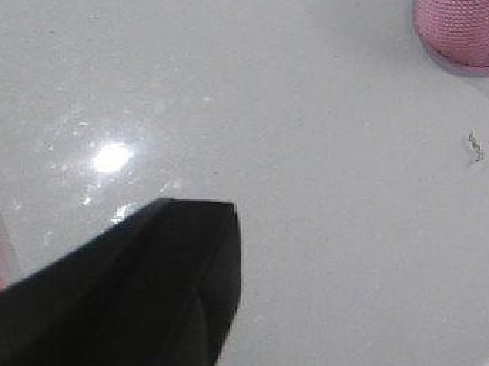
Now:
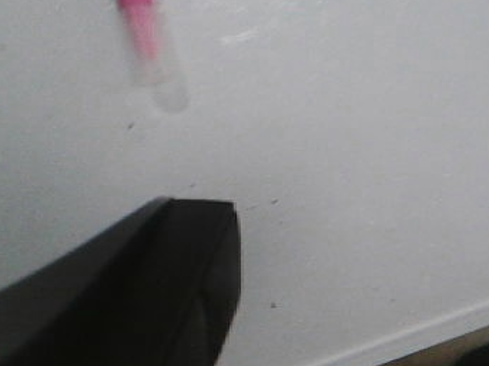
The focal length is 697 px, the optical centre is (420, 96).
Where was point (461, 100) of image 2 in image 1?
[308, 261]
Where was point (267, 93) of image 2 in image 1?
hidden
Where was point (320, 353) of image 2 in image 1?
out of view
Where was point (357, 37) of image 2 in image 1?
hidden
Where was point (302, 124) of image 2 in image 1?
hidden
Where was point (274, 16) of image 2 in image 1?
hidden
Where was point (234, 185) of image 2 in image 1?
out of view
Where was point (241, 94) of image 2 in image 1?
hidden
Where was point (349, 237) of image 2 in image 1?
out of view
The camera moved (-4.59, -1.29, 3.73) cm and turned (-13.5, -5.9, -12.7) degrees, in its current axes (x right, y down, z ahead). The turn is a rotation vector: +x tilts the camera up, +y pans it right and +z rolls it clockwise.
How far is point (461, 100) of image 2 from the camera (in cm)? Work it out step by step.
Match in image 1: (308, 261)
Lens distortion: small
With the camera's turn undone = (308, 261) rotated by (13.5, 5.9, 12.7) degrees = (368, 74)
Disparity in x = 368 - 461 = -93 px
Pixels from centre = 368 - 420 = -52 px
Depth = (focal length * move right - pixels from centre * move ahead) / disparity = (697 * (-4.59) - (-52) * 3.73) / (-93) = (-3199.23 - (-193.96)) / (-93) = -3005.27 / (-93) = 32.3 cm
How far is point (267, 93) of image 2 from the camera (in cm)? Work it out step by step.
Match in image 1: hidden, so can't triangulate
Depth by eye ~ 32.0 cm
